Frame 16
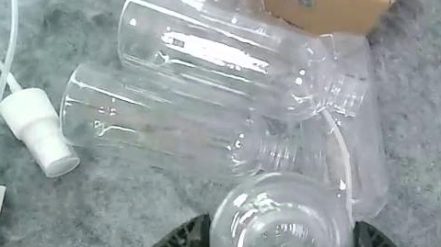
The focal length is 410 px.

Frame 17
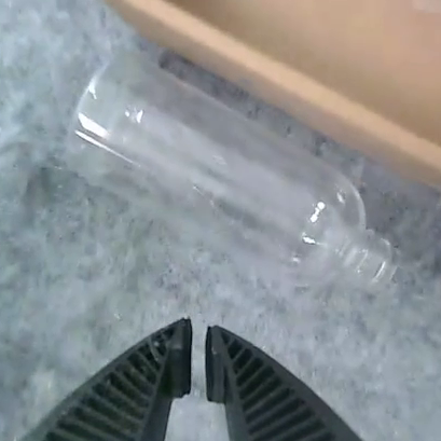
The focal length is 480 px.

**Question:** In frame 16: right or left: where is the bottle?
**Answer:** Left.

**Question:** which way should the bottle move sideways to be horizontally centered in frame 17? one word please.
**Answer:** Right.

